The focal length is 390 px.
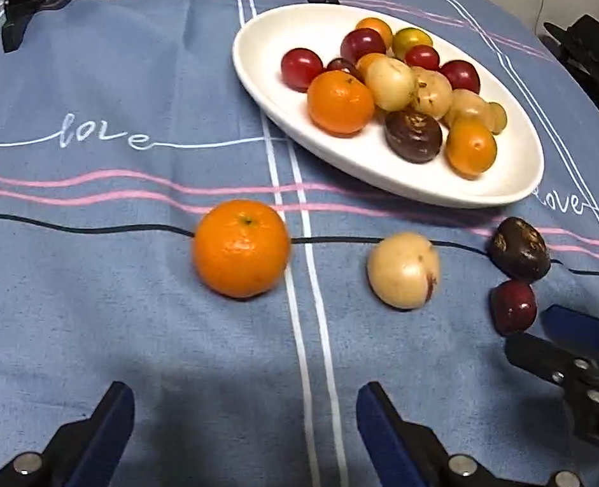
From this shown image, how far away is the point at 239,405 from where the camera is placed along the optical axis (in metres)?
0.159

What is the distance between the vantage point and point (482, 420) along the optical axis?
179 mm

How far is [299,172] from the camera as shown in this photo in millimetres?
231

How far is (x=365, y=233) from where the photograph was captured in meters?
0.222

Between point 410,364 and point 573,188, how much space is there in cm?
26.8

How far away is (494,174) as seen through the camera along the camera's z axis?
10.71 inches

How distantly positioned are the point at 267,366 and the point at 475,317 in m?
0.127

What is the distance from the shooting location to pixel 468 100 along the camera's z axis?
0.275 metres

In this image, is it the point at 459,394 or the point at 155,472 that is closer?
the point at 155,472

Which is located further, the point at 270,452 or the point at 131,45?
the point at 131,45

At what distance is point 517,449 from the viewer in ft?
0.561

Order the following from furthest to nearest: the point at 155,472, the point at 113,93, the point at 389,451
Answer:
the point at 113,93
the point at 155,472
the point at 389,451

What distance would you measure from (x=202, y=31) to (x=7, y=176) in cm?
21.3

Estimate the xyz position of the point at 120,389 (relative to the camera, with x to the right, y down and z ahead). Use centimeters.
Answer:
(-5.1, 4.2, 9.8)

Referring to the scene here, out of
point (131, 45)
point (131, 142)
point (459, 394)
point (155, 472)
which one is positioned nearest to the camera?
point (155, 472)

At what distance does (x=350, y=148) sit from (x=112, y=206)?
5.96 inches

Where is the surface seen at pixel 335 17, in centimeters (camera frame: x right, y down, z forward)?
(4.2, -21.9, 33.4)

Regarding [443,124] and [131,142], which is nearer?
[131,142]

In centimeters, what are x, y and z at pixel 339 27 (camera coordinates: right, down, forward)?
(4.5, -20.7, 33.5)

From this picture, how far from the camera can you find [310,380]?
17.4 centimetres

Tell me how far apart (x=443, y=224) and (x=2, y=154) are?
294 millimetres

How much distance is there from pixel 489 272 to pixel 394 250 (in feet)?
0.282

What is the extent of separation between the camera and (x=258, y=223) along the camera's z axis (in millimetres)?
173
